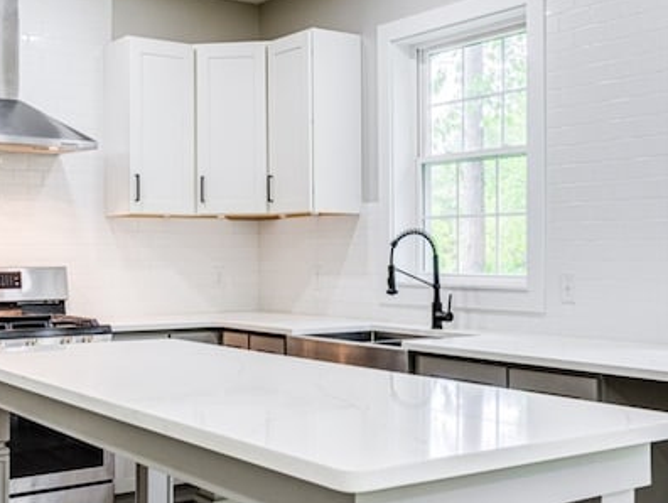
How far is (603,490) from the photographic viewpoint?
5.27 feet

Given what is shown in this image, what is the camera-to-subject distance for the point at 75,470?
14.1 feet

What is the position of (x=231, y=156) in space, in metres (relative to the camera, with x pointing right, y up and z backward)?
(-0.54, 0.50, -5.01)

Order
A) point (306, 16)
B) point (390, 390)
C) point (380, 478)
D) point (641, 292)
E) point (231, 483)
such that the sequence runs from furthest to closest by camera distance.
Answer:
point (306, 16) → point (641, 292) → point (390, 390) → point (231, 483) → point (380, 478)

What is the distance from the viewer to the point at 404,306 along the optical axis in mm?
4589

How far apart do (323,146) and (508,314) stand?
1.32 meters

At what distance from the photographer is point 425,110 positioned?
4700mm

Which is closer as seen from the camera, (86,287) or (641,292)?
(641,292)

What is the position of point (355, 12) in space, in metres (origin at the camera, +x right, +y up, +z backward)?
(0.11, 1.23, -4.93)

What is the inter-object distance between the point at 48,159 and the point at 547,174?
2.53 meters

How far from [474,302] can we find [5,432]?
2.24 metres

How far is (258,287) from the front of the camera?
5.63m

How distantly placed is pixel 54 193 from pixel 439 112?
78.6 inches

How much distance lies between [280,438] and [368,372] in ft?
2.93

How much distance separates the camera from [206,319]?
4818 mm

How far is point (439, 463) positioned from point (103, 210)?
13.0 feet

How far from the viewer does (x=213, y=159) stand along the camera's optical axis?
5005mm

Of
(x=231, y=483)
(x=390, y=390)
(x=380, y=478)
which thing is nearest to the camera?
(x=380, y=478)

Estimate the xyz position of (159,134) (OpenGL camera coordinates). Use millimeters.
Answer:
(-896, 601, -4893)

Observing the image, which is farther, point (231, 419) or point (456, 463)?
point (231, 419)

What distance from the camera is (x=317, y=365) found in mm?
2527

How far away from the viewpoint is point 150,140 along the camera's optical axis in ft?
16.0
